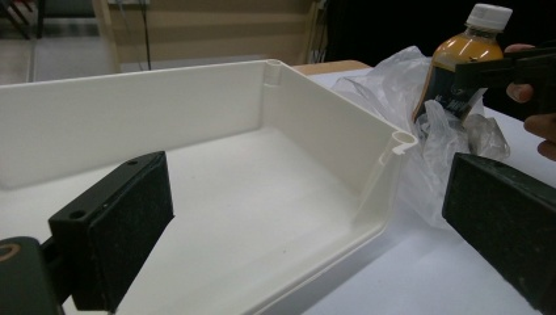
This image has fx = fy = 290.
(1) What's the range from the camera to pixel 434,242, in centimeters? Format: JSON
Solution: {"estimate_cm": 23.7}
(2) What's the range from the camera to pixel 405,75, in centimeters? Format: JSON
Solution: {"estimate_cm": 32.8}
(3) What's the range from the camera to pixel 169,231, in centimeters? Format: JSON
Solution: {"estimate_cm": 21.9}
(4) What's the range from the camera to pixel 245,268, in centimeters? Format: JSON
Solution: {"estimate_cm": 20.2}
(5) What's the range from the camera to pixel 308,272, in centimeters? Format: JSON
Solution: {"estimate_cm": 16.8}
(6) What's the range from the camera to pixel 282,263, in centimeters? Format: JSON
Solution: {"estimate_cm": 20.8}
